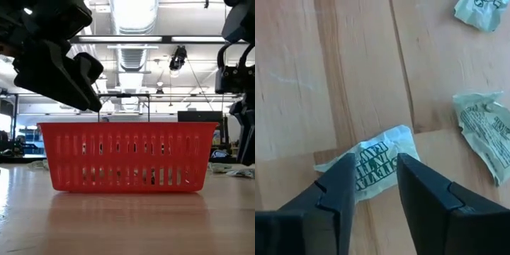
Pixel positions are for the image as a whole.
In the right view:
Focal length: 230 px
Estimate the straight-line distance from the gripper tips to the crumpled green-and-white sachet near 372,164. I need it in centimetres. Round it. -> 1 centimetre.
